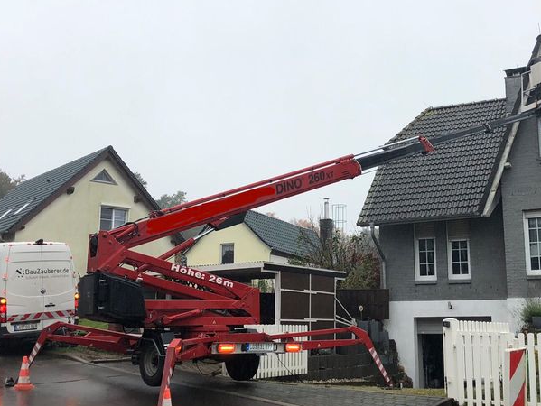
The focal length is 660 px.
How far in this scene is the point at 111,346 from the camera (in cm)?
1242

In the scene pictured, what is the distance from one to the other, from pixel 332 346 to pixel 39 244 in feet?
27.1

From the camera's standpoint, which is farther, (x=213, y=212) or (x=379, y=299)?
(x=379, y=299)

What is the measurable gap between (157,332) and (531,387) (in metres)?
6.20

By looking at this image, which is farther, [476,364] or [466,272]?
[466,272]

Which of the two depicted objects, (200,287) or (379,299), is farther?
(379,299)

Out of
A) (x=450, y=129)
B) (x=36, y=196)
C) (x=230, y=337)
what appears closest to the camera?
(x=230, y=337)

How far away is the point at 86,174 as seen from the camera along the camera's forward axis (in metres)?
28.4

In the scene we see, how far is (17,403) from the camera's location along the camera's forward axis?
10082 mm

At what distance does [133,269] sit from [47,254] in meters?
6.01

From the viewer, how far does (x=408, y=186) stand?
21472 mm

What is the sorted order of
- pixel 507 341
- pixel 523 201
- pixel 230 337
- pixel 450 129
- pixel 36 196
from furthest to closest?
1. pixel 36 196
2. pixel 450 129
3. pixel 523 201
4. pixel 230 337
5. pixel 507 341

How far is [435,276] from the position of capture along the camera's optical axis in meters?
20.7

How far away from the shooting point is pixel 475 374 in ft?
30.9

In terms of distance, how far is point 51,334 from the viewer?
43.8 feet

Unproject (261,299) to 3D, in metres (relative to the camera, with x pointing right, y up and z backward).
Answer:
(-0.21, -2.36, -16.15)

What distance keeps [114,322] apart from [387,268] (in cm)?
1208

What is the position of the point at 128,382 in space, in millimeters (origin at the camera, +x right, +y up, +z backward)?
(-2621, -3337, -12409)

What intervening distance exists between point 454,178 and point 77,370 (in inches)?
501

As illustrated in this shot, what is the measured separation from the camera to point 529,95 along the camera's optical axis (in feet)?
63.7

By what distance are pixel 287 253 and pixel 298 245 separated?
19.1 feet

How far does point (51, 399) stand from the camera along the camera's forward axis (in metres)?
10.5

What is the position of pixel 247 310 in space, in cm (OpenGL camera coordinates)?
(-40, -197, -1203)
